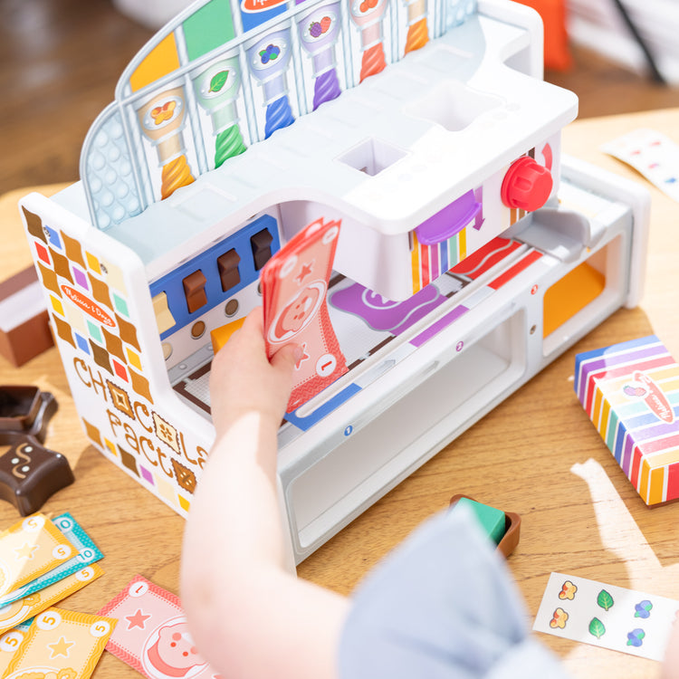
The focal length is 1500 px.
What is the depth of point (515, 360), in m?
1.088
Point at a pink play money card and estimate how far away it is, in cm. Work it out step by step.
Location: (303, 308)
Endpoints: (301, 230), (307, 400)
Apparent size = sqrt((307 - 301)^2 + (400 - 230)^2) = 170 px
Actual size: about 9.9 cm
Distance from the camera = focal length * actual size / apparent size = 1500 * 9.9 / 170 = 87.4 cm
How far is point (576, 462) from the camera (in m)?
1.035
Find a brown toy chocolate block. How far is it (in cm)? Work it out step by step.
Location: (505, 530)
Endpoints: (457, 493), (518, 543)
Apparent size = sqrt((518 - 457)^2 + (543 - 493)^2) = 79 px
Actual size: about 5.0 cm
Distance from the camera = focal length * actual size / apparent size = 1500 * 5.0 / 79 = 94.9 cm
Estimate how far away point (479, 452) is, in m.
1.053
